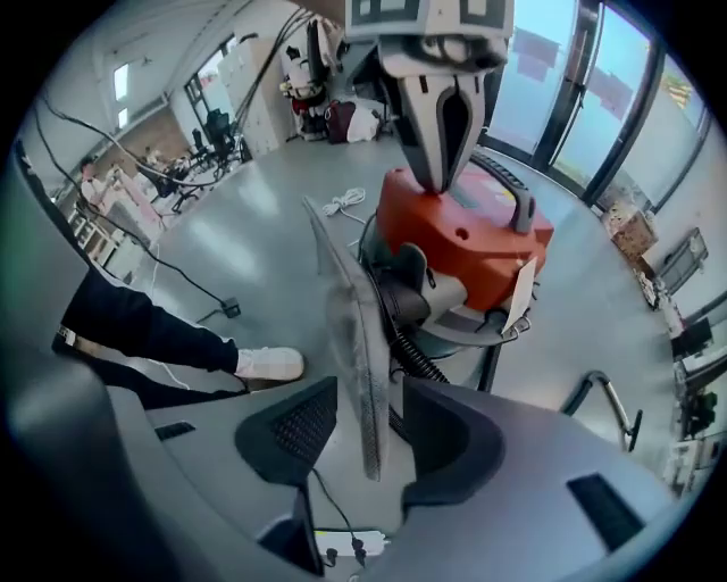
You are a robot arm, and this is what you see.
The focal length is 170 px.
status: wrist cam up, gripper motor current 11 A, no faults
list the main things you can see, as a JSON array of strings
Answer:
["vacuum cleaner", "gripper fingers", "power strip", "person's leg", "white shoe", "cables", "glass doors", "floor"]
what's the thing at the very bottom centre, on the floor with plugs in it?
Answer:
a white power strip
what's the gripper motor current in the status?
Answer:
The gripper motor current is 11 A.
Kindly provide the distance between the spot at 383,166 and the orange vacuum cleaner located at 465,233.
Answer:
Approx. 120.3 centimeters.
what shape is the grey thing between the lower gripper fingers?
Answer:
flat and thin, like a panel
